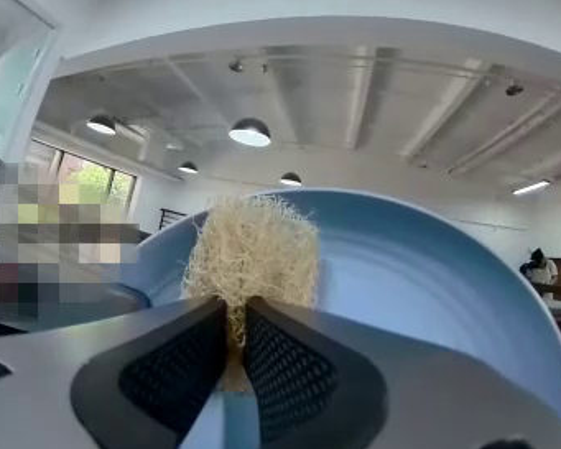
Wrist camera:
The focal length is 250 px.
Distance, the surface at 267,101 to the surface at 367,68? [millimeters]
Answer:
Around 1916mm.
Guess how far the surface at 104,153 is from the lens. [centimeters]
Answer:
Around 471.1cm.
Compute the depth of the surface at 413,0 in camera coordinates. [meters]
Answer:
Around 0.833m.
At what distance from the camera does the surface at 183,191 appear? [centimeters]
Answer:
Around 692.9cm.
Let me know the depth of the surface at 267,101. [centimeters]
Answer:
Around 425.3cm.
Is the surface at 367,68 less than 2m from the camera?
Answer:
No.
